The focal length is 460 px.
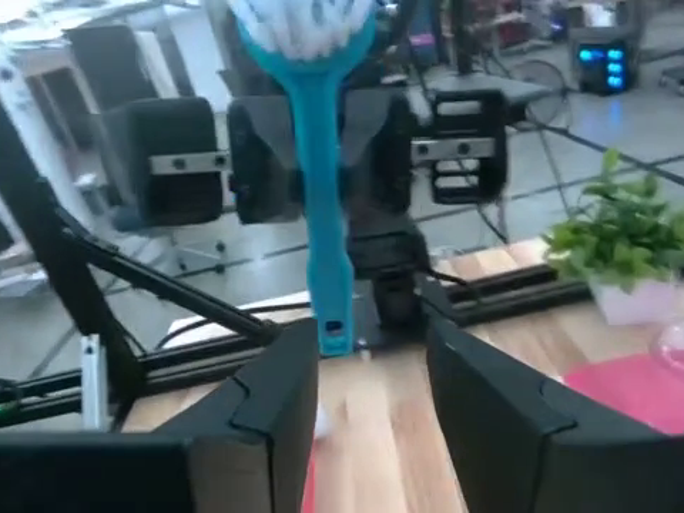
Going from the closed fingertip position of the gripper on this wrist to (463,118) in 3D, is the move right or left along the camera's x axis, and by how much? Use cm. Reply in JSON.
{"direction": "right", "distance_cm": 5.8}

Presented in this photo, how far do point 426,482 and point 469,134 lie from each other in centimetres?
31.4

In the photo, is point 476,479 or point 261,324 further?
point 261,324

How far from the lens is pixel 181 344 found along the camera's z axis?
67.2 centimetres

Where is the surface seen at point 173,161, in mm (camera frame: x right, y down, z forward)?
(-91, -51, 243)

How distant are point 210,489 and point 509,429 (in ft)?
0.153

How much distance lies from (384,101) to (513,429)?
198 mm

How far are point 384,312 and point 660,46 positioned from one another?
5.192 metres

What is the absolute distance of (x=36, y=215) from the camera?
0.479 m

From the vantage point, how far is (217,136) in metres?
0.247

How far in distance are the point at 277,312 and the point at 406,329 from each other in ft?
0.660

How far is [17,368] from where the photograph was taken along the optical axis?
100.60 inches

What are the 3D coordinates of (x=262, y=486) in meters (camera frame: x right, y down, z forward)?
(-0.010, 0.028, 0.055)

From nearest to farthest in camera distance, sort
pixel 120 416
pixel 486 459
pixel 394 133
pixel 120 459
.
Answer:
pixel 120 459 → pixel 486 459 → pixel 394 133 → pixel 120 416

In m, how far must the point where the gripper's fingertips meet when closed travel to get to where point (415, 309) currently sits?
0.486

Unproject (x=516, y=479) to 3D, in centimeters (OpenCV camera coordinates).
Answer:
(2.5, 3.2, 6.6)

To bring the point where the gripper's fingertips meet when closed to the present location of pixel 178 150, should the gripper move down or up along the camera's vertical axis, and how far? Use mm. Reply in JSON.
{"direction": "up", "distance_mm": 75}

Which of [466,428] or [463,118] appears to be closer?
[466,428]

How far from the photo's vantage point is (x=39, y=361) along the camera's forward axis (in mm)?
2565

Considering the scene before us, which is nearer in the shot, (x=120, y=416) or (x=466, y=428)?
(x=466, y=428)

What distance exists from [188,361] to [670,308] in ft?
1.977

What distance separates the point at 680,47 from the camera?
4326mm

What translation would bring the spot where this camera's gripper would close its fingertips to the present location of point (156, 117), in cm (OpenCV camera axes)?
(-10.4, -9.1, 12.7)

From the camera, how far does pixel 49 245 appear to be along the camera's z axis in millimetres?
497

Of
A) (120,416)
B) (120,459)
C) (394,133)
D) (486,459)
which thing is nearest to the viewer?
(120,459)

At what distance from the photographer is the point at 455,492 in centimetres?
39.7

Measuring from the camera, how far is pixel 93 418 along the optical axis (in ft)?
1.740
